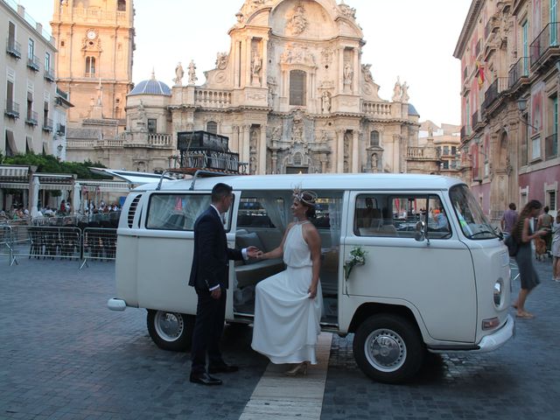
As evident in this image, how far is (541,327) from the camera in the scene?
800 cm

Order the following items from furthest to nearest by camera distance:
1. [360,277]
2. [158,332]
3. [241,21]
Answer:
1. [241,21]
2. [158,332]
3. [360,277]

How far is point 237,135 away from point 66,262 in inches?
1121

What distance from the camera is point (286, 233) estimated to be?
571cm

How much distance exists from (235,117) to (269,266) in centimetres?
3736

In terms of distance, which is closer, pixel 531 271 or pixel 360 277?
pixel 360 277

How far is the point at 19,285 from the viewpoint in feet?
37.2

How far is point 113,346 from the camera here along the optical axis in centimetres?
684

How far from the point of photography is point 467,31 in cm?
3784

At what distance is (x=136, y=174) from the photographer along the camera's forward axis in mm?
12156

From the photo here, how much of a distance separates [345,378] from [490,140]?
2600 cm

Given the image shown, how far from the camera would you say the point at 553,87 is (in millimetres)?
18688

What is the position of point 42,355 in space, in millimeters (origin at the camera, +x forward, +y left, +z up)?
(6312, 2809, -1723)

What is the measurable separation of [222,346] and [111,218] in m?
16.0

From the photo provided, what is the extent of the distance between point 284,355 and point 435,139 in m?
68.2

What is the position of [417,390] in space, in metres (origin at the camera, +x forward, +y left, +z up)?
(5.27, -1.36, -1.78)

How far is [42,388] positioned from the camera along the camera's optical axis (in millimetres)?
5254

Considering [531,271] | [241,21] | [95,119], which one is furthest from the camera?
[95,119]

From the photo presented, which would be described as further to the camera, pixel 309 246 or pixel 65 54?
pixel 65 54

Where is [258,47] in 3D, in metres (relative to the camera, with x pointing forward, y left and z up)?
(43.12, 1.73, 13.11)

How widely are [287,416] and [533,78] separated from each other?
20.0m

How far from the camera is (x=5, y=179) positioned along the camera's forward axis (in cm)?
2408

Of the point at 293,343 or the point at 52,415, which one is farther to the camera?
the point at 293,343
